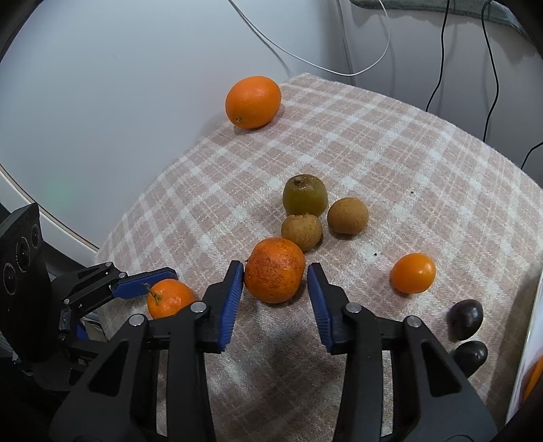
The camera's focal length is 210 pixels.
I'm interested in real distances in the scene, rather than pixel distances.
- range point x=135, y=196 to point x=260, y=81: 23.5 centimetres
- depth reading for point x=197, y=42: 19.4 centimetres
- more distant of point x=263, y=181 / point x=110, y=224: point x=110, y=224
- front-most of point x=135, y=196, point x=260, y=81: point x=260, y=81
- range to point x=175, y=106: 23.4 centimetres
- distance from camera to point x=384, y=50: 27.8 centimetres
